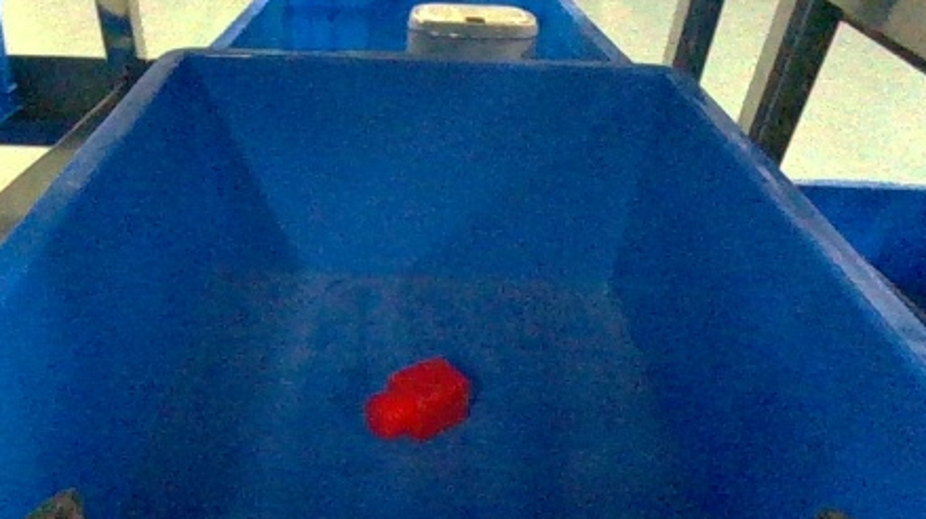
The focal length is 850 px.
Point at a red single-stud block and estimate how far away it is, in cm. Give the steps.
Pixel: (425, 399)
Edges: (369, 427), (467, 378)
Size in pixels = sqrt((467 - 369)**2 + (427 - 378)**2) = 110 px
True size ~ 6.6 cm
Distance from the camera = focal length * true size / size in pixels = 850 * 6.6 / 110 = 51.0 cm
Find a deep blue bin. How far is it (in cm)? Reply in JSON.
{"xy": [325, 15], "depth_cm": 97.2}
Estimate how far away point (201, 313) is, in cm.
60.7
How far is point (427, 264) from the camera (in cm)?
66.2
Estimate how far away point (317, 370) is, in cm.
56.4
